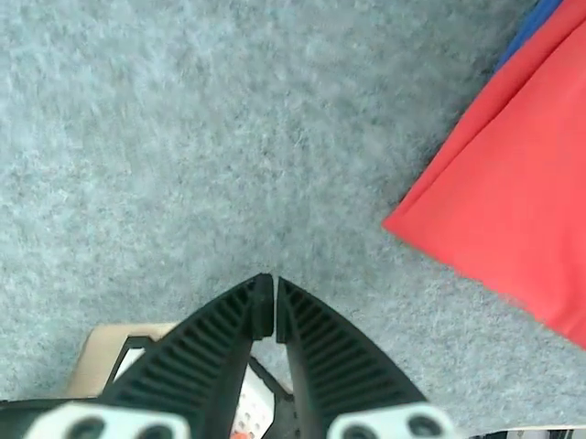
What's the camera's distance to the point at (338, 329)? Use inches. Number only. 4.2
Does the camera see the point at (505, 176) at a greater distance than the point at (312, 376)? yes
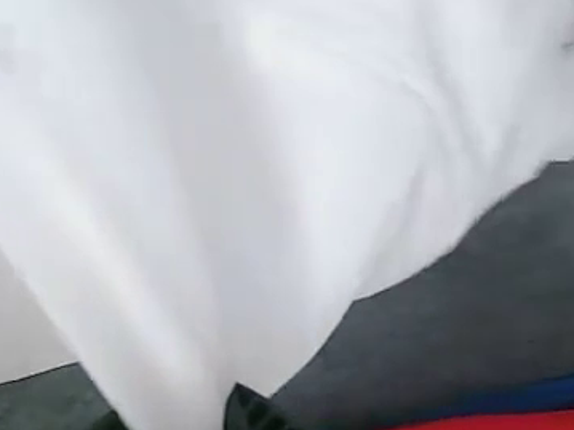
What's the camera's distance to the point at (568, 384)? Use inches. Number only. 11.3
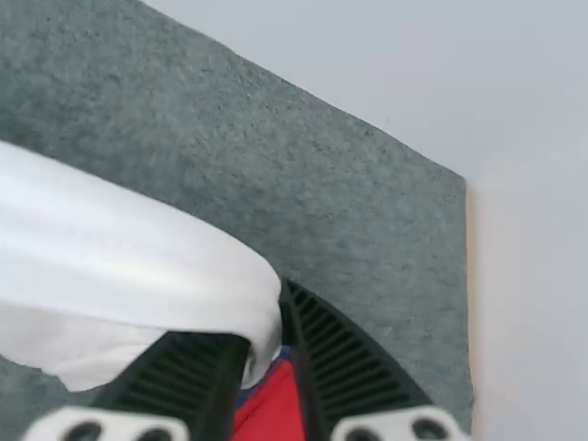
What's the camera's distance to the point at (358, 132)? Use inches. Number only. 21.2
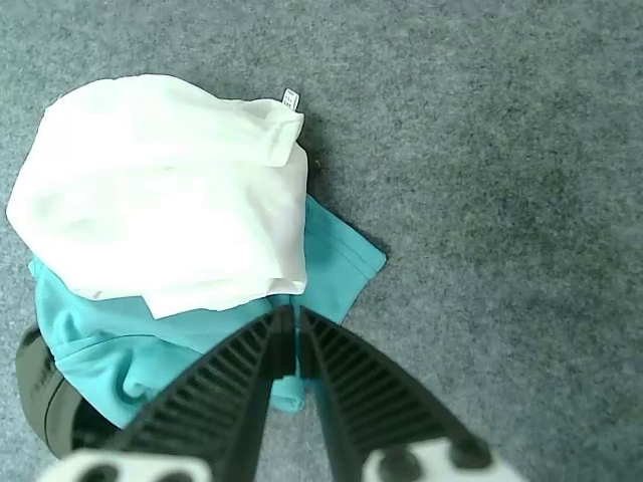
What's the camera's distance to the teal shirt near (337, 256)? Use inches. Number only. 10.5
